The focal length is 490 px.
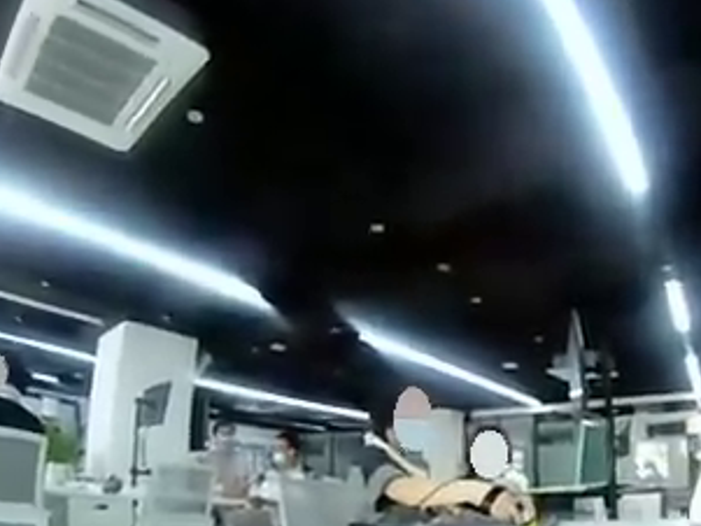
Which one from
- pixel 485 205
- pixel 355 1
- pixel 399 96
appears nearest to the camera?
pixel 355 1

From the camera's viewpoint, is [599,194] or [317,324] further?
[317,324]

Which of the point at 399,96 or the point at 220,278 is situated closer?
the point at 399,96

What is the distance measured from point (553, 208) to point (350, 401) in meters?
3.160

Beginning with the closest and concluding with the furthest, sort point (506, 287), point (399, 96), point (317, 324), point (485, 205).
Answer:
1. point (399, 96)
2. point (485, 205)
3. point (506, 287)
4. point (317, 324)

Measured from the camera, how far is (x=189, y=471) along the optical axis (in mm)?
2504

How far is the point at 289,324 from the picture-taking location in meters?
4.918

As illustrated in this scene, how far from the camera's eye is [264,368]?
539.2 centimetres

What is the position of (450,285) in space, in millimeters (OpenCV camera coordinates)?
(823, 180, 4034)

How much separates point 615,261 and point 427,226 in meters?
1.475

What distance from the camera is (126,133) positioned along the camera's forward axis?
2.510m

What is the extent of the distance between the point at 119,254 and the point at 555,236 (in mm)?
3449

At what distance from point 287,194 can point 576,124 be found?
1.797m

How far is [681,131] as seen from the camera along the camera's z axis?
7.228 ft

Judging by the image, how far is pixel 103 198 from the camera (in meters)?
3.266

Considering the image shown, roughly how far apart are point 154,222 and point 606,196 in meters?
3.118

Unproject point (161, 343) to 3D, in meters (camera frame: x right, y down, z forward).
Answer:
(-2.039, 0.734, 4.984)

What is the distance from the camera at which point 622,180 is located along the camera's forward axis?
2452mm

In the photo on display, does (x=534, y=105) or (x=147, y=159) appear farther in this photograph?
(x=147, y=159)

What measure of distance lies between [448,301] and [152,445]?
3.190 metres

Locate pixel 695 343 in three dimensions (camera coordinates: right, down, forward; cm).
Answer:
(357.5, 69.8, 422.3)

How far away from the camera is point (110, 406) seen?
172.70 inches

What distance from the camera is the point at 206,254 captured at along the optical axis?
390.3cm
